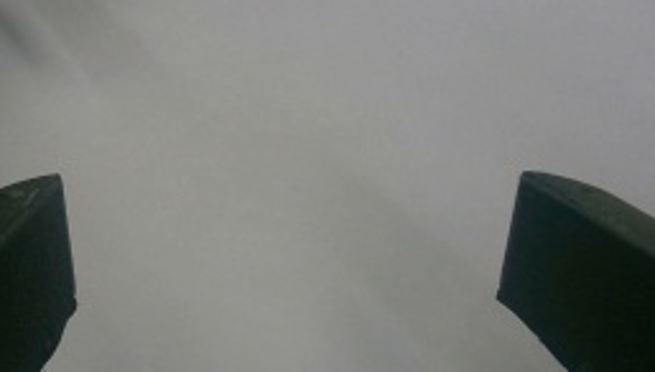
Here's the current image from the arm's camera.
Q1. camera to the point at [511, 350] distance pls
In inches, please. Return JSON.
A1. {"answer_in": 6.7}

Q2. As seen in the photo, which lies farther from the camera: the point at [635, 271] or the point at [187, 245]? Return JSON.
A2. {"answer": "point at [187, 245]"}

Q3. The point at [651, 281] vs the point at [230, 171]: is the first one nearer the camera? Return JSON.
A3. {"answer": true}

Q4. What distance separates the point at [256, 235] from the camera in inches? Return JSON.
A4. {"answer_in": 8.1}

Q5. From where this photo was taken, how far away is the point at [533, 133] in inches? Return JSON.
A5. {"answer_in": 8.2}

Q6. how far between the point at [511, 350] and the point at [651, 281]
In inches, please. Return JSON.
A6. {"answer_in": 4.0}

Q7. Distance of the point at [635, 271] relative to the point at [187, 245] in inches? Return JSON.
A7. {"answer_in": 6.4}

